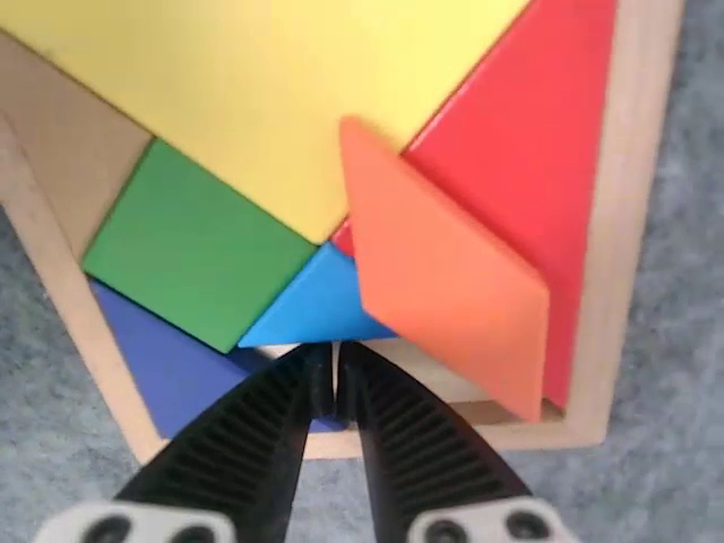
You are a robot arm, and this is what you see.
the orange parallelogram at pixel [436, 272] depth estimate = 0.10 metres.
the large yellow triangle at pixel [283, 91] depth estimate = 0.09 metres.
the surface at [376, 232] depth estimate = 0.09 metres.
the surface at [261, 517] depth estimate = 0.08 metres.
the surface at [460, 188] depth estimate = 0.09 metres.
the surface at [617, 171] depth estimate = 0.09 metres.
